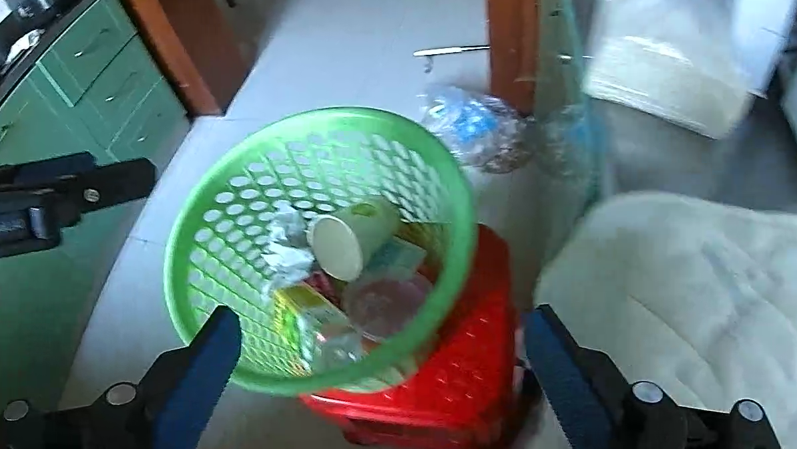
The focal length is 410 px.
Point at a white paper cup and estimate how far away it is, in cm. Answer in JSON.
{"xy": [341, 243], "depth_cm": 40.5}
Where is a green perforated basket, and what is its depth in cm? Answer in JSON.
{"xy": [219, 214], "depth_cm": 39.3}
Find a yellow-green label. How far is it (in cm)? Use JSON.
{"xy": [314, 323], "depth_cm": 34.1}
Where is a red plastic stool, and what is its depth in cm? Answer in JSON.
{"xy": [468, 382], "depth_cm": 45.2}
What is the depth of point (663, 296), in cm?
16.8
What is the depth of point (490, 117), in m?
1.16
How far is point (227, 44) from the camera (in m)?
1.54
